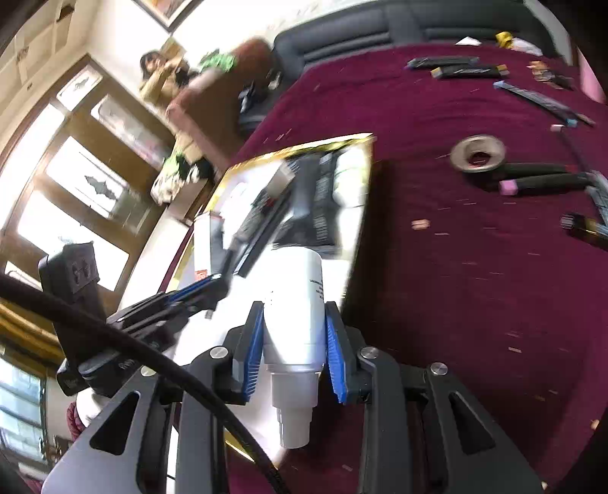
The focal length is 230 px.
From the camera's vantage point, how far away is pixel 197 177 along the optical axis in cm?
153.0

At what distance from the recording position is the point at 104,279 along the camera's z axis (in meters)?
2.184

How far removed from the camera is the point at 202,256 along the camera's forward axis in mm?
276

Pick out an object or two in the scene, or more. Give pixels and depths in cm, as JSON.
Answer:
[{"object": "tape roll", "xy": [479, 154], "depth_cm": 17.5}, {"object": "white tube", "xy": [295, 304], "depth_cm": 10.4}]

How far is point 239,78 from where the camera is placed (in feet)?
3.773

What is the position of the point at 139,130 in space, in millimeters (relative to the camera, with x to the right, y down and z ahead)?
(-1980, -1561, 2273)

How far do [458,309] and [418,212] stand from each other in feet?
0.325

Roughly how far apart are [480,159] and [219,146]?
1.339 metres

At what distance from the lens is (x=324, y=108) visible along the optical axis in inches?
14.89

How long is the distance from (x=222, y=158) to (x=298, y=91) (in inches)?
37.76

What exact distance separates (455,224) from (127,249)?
3.165m

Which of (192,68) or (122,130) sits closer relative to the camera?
(192,68)

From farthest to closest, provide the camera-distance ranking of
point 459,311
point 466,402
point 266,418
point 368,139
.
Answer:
point 368,139 → point 266,418 → point 459,311 → point 466,402

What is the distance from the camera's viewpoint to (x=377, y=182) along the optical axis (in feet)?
0.790

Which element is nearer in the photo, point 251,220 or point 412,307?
point 412,307

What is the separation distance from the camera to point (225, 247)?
0.285m

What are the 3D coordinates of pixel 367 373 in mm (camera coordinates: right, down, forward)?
(26, 43, 70)

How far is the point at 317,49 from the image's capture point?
103.8 centimetres
